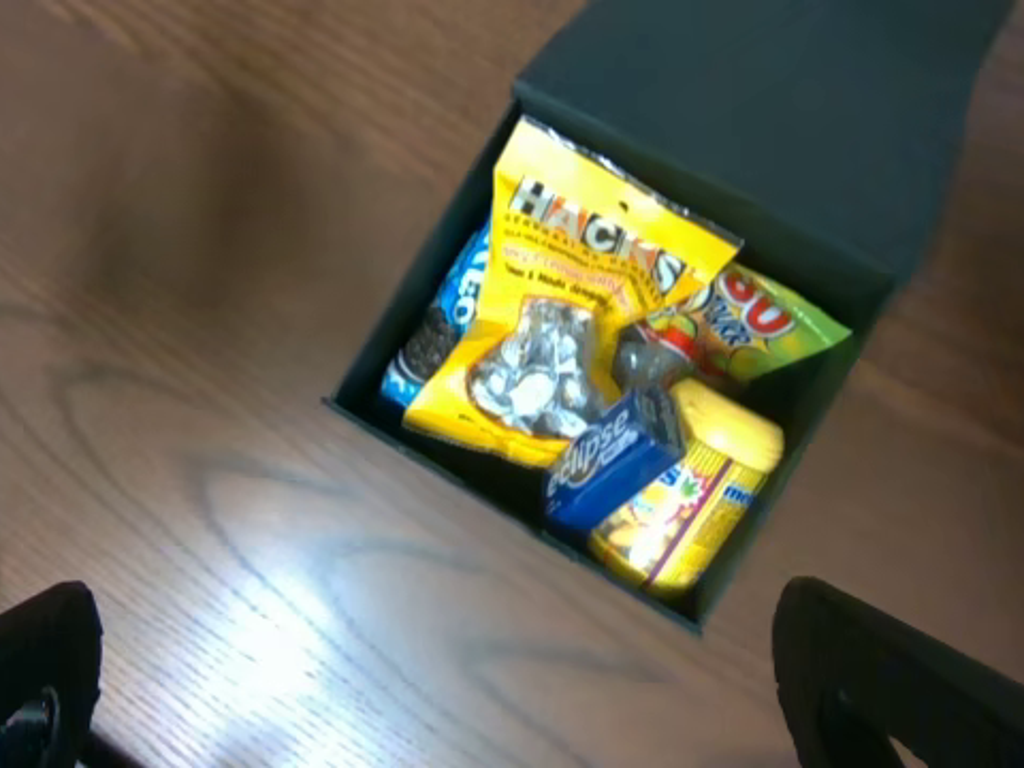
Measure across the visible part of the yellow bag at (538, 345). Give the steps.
Real span ≈ 14.3 cm
Edge pixels: (481, 449), (631, 180)
Apparent span = √((631 - 481)² + (449 - 180)²) = 308 px
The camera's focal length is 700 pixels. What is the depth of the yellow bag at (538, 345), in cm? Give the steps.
Distance from the camera = focal length × real span / apparent span = 700 × 14.3 / 308 = 32.5 cm
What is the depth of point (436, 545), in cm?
39.2
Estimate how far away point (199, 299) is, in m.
0.434
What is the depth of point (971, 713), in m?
0.061
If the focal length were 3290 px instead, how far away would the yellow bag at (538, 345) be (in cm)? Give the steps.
Distance from the camera = focal length × real span / apparent span = 3290 × 14.3 / 308 = 152.8 cm
